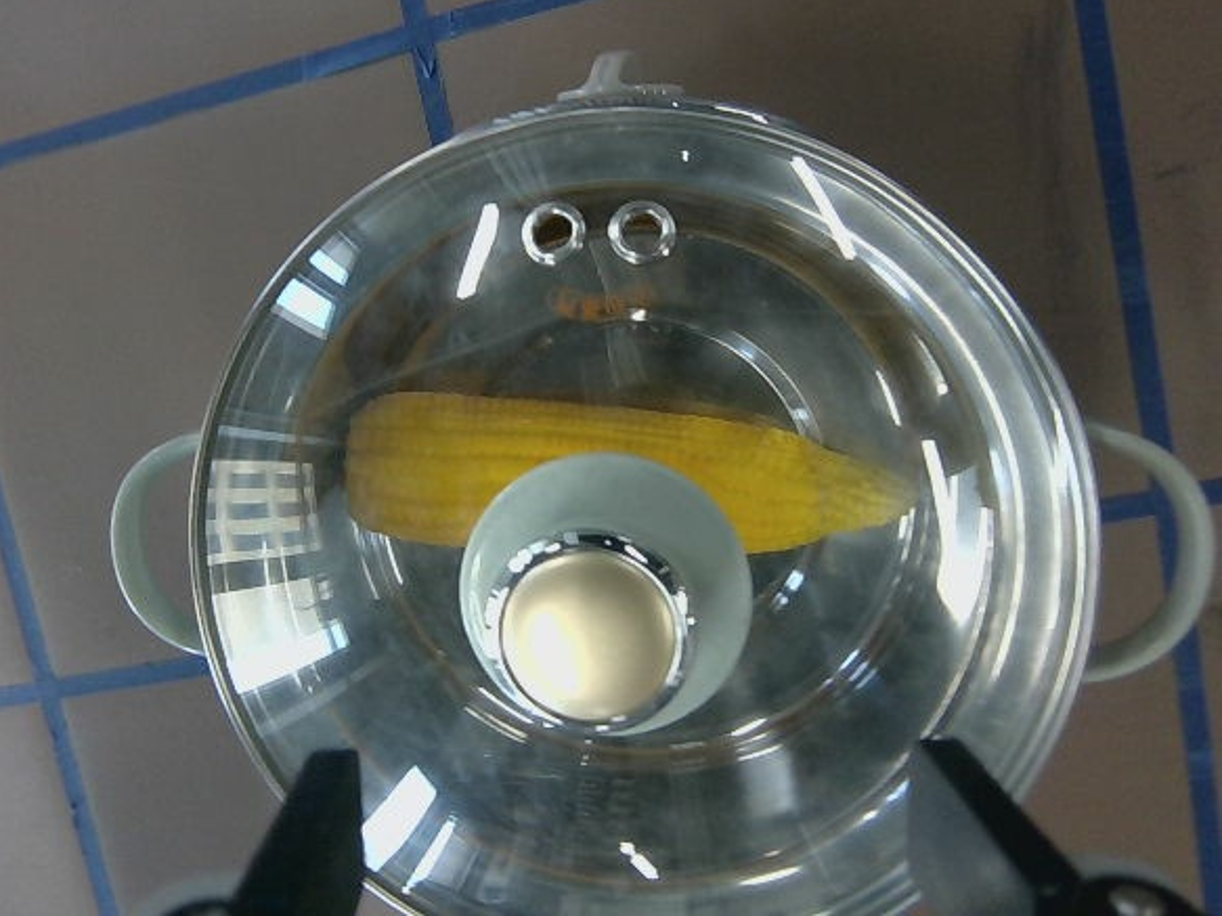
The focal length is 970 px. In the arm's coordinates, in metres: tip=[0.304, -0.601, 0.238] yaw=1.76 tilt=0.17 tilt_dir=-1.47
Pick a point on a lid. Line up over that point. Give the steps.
Lid: at (600, 717)
Spot straight below the gripper: (648, 682)
Gap right in the picture ≈ -0.010 m
Gap up in the picture ≈ -0.008 m
Picture right, in the arm's axes = (cos(yaw), sin(yaw)) = (cos(1.76), sin(1.76)) = (-0.188, 0.982)
Picture up, in the arm's axes = (-sin(yaw), cos(yaw)) = (-0.982, -0.188)
Move = gap right × picture right + gap up × picture up = -0.010 × (-0.188, 0.982) + (-0.008) × (-0.982, -0.188) = (0.010, -0.008) m
Target = tip + move = (0.304, -0.601) + (0.010, -0.008) = (0.314, -0.609) m
Length of the move = √(0.010² + (-0.008)²) = 0.013 m
Already lined up (within 0.02 m)? 0.013 < 0.02, so yes
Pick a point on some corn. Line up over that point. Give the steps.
Corn: at (432, 455)
Spot straight below the gripper: (648, 682)
Gap right in the picture ≈ -0.076 m
Gap up in the picture ≈ 0.034 m
Picture right, in the arm's axes = (cos(yaw), sin(yaw)) = (cos(1.76), sin(1.76)) = (-0.188, 0.982)
Picture up, in the arm's axes = (-sin(yaw), cos(yaw)) = (-0.982, -0.188)
Move = gap right × picture right + gap up × picture up = -0.076 × (-0.188, 0.982) + 0.034 × (-0.982, -0.188) = (-0.019, -0.081) m
Target = tip + move = (0.304, -0.601) + (-0.019, -0.081) = (0.285, -0.682) m
Length of the move = √((-0.019)² + (-0.081)²) = 0.083 m
Already lined up (within 0.02 m)? 0.083 ≥ 0.02, so no
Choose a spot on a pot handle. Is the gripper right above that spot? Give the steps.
Pot handle: at (154, 606)
Spot straight below the gripper: (648, 682)
Gap right in the picture ≈ -0.159 m
Gap up in the picture ≈ -0.011 m, ignoring height (the point only appears above the landing spot because of the viewpoint)
Picture right, in the arm's axes = (cos(yaw), sin(yaw)) = (cos(1.76), sin(1.76)) = (-0.188, 0.982)
Picture up, in the arm's axes = (-sin(yaw), cos(yaw)) = (-0.982, -0.188)
Move = gap right × picture right + gap up × picture up = -0.159 × (-0.188, 0.982) + (-0.011) × (-0.982, -0.188) = (0.041, -0.154) m
Target = tip + move = (0.304, -0.601) + (0.041, -0.154) = (0.345, -0.755) m
Length of the move = √(0.041² + (-0.154)²) = 0.159 m
Lined up (within 0.02 m)? 0.159 ≥ 0.02, so no
